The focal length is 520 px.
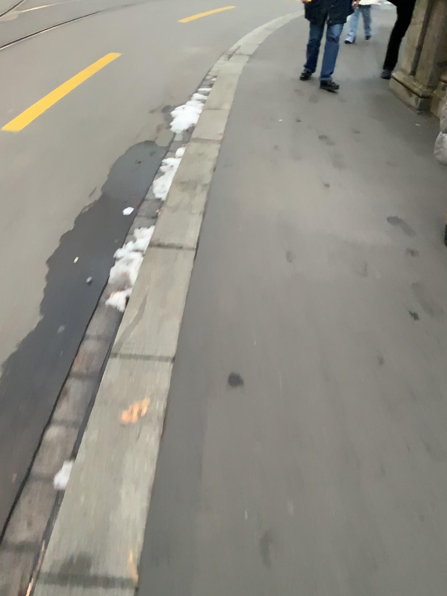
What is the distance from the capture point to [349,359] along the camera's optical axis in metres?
1.96

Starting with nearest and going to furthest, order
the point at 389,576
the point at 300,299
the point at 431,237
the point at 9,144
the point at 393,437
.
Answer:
the point at 389,576
the point at 393,437
the point at 300,299
the point at 431,237
the point at 9,144

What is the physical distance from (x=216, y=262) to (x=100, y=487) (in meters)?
1.25

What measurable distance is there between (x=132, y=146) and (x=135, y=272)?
1810 millimetres

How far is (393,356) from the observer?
199cm

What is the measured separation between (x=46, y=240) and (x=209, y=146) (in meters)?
1.53

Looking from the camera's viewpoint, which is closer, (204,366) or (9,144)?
(204,366)

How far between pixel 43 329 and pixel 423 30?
13.7 ft

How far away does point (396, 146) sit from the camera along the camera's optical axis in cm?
393

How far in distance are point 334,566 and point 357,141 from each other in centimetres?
332

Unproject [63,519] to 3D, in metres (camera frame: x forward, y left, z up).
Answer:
(1.39, 0.43, -0.59)

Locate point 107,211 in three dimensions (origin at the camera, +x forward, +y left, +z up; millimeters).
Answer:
(3058, 682, 514)

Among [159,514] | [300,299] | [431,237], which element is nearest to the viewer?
[159,514]

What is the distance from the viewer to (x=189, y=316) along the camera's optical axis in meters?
2.12

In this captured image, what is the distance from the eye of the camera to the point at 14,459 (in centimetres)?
163

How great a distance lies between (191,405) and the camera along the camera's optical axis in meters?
1.74

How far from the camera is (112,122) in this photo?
436 centimetres

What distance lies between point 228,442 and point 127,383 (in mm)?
422

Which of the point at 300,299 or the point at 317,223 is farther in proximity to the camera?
the point at 317,223

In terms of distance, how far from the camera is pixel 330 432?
65.6 inches

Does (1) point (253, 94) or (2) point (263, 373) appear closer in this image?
(2) point (263, 373)

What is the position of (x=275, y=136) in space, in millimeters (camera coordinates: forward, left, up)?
(3973, -399, 1234)

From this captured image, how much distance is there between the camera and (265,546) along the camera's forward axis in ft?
4.45
